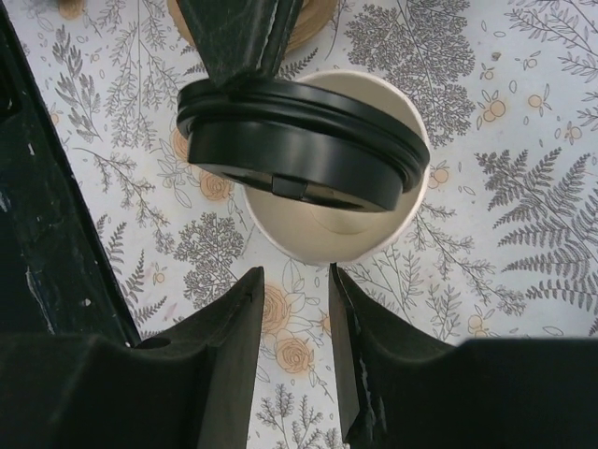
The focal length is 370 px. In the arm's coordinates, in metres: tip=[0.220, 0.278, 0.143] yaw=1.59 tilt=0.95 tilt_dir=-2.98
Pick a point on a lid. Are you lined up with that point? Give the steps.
Lid: at (290, 139)
Where the gripper would land if it went straight down: (330, 264)
Offset right in the picture ≈ 0.010 m, after correcting for the viewing angle (in raw pixels, the point is left of the landing spot)
Offset up in the picture ≈ 0.039 m
Picture right, in the arm's axes = (cos(yaw), sin(yaw)) = (cos(1.59), sin(1.59)) = (-0.019, 1.000)
Picture up, in the arm's axes = (-sin(yaw), cos(yaw)) = (-1.000, -0.019)
Move = offset right × picture right + offset up × picture up = 0.010 × (-0.019, 1.000) + 0.039 × (-1.000, -0.019) = (-0.039, 0.009) m
New position = tip + move = (0.220, 0.278) + (-0.039, 0.009) = (0.181, 0.287) m
Length of the move = √((-0.039)² + 0.009²) = 0.040 m
Lined up (within 0.02 m)? 0.040 ≥ 0.02, so no
